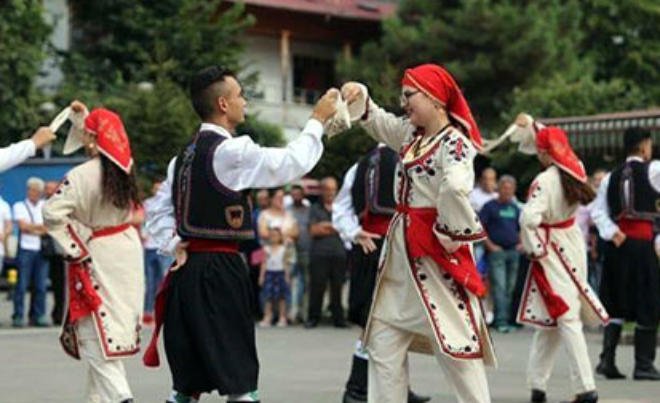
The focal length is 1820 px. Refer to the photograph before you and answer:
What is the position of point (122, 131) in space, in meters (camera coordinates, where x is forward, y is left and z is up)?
(11.36, 1.29, 0.43)

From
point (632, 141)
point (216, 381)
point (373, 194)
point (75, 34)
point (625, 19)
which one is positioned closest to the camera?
point (216, 381)

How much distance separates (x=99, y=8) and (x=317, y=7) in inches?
440

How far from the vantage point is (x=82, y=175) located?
11.5 meters

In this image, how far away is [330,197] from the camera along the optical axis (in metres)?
24.5

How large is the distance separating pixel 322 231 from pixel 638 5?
40.5m

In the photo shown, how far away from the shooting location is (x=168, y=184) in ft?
30.1

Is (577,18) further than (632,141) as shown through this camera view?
Yes

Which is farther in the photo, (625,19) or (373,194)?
(625,19)

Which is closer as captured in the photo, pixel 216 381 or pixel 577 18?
pixel 216 381

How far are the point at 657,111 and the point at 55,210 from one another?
23.0 meters

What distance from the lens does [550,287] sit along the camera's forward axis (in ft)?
43.1

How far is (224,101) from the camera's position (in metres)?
8.85

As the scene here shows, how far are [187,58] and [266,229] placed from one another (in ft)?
73.6

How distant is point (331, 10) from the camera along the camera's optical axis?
5693 cm

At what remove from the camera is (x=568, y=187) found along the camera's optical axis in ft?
43.6

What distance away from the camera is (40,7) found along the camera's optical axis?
4328cm

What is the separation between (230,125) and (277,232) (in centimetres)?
1636

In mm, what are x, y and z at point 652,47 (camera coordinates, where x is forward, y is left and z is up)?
(63310, -11219, 5359)

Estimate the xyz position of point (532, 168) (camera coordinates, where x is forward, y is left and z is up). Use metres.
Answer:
(39.84, -4.44, 0.72)

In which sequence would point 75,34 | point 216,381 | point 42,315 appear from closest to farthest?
point 216,381, point 42,315, point 75,34

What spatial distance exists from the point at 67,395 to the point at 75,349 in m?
2.18

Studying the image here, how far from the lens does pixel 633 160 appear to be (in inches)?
593
